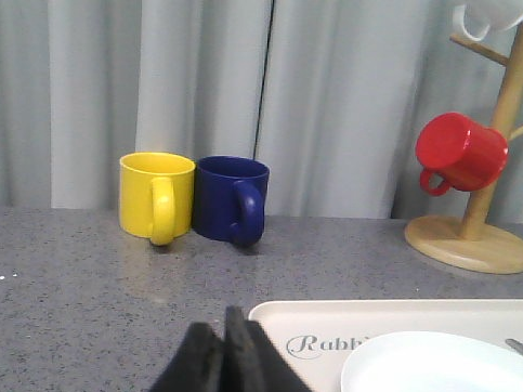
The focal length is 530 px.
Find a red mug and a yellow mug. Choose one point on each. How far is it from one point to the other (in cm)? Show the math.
Red mug: at (460, 151), depth ≈ 55.5 cm
Yellow mug: at (157, 179), depth ≈ 57.6 cm
Offset in the image plane ≈ 31.9 cm
Depth offset = 57.6 - 55.5 = 2.1 cm
Total distance = √(offset in the image plane² + depth offset²) = √(31.9² + 2.1²) = 32.0 cm
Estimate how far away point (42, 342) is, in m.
0.42
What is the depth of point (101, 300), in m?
0.48
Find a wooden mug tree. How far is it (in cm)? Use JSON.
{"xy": [470, 244], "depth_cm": 65.6}
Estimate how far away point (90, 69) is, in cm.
61.6
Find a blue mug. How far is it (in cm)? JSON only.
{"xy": [229, 183], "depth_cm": 59.1}
